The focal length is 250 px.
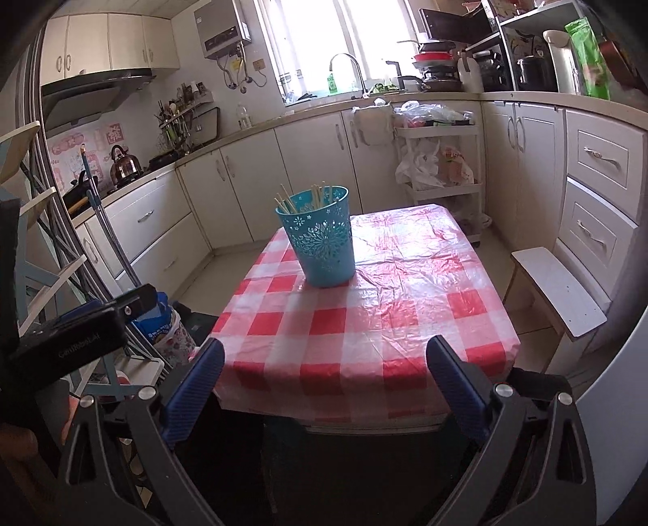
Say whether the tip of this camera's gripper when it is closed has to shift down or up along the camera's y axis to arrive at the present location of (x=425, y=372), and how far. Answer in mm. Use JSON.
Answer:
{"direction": "down", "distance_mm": 87}

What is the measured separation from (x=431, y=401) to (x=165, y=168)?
1731 mm

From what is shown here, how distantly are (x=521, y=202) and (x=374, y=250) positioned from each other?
32.24 inches

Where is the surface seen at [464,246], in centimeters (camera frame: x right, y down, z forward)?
(28.7, -5.1, 45.9)

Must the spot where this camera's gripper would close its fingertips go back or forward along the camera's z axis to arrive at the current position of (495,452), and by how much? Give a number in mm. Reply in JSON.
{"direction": "back", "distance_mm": 89}

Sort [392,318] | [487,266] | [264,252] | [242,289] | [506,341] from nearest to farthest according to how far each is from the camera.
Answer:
[506,341]
[392,318]
[242,289]
[264,252]
[487,266]

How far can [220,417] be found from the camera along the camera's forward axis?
36.6 cm

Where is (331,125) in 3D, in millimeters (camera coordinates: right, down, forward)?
(32, -744, 1121)

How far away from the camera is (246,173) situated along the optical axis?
1.342 meters

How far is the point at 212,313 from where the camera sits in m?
1.209

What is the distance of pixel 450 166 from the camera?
1.014 metres

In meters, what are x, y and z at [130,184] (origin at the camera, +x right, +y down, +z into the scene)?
(-1.073, -0.476, 0.998)

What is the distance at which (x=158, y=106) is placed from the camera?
1.421 metres

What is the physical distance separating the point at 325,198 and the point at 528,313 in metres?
0.893

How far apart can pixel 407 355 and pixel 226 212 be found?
1.521 meters

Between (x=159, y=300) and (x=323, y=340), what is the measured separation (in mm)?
696

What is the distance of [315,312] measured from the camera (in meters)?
0.416

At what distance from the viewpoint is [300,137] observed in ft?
3.876

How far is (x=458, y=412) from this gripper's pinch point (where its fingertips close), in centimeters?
7.6

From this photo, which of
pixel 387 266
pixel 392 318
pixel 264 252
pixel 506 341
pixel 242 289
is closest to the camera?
pixel 506 341

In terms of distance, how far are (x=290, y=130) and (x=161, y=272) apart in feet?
3.550

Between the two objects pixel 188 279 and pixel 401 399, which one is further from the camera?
pixel 188 279

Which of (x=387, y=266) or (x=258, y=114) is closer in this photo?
(x=387, y=266)

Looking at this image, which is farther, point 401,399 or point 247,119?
point 247,119

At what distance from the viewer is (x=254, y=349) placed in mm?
366

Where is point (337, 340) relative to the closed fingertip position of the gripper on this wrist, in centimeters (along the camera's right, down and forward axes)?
(1.6, 6.4, 22.4)

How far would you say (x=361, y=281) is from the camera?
1.503 ft
